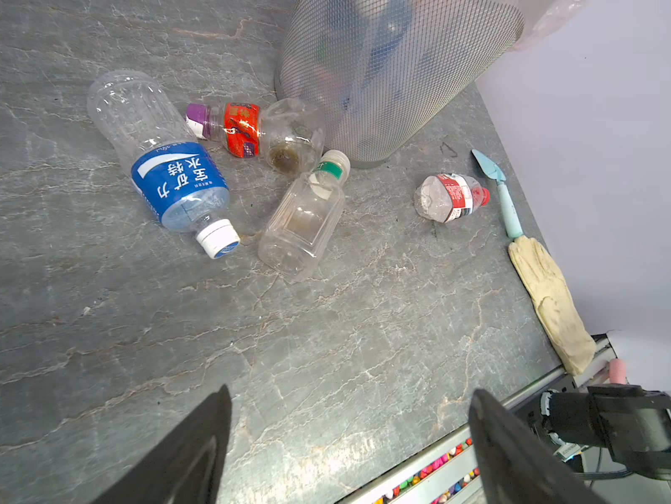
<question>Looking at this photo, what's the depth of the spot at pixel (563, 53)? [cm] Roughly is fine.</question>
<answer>64 cm</answer>
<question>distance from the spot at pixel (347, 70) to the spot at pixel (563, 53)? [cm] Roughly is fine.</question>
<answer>67 cm</answer>
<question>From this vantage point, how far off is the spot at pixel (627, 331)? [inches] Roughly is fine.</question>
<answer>23 in</answer>
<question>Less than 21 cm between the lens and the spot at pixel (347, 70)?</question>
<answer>no</answer>
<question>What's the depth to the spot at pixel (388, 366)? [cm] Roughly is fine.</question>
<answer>33 cm</answer>
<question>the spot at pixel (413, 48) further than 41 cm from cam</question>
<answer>no</answer>
